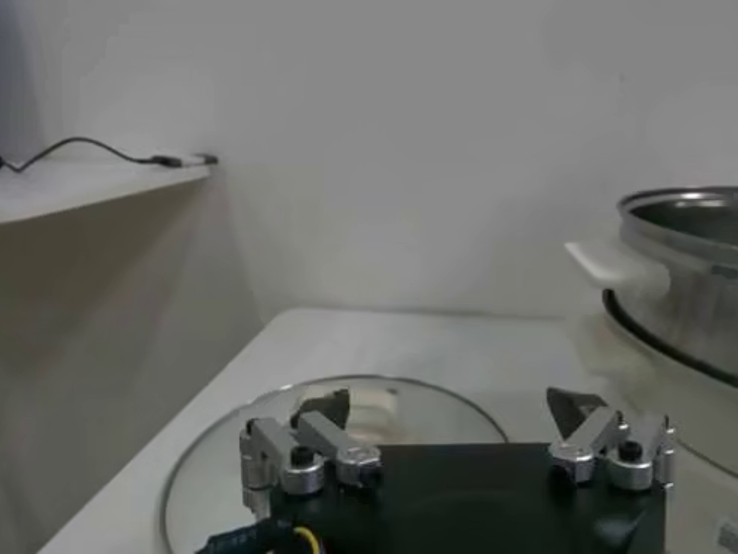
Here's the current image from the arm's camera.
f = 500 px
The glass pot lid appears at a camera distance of 0.385 m.
